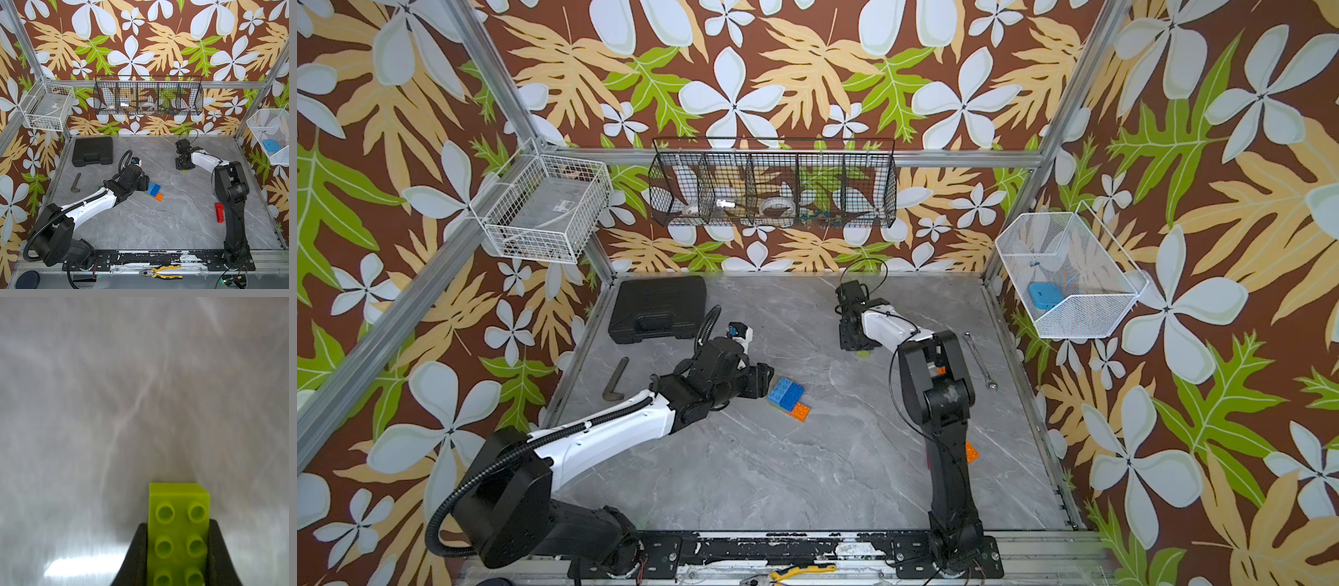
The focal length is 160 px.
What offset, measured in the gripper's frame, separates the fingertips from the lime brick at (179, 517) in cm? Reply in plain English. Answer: The fingertips will meet the lime brick at (179, 517) after a gripper-frame move of 0.6 cm to the right, 2.1 cm up and 0.7 cm back.
